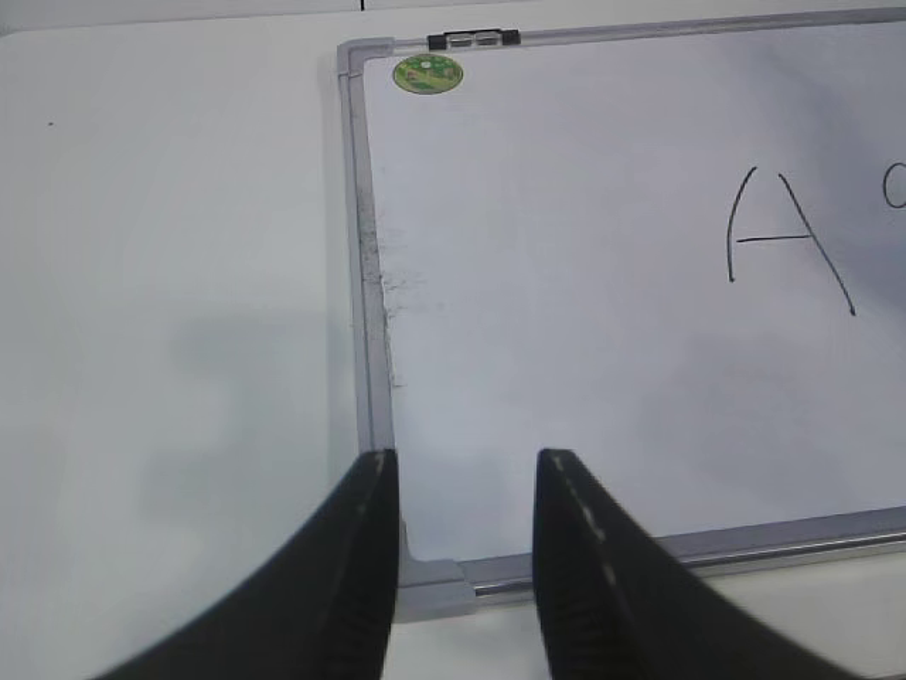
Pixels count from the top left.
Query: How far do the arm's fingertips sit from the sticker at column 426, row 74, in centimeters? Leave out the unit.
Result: 44.6
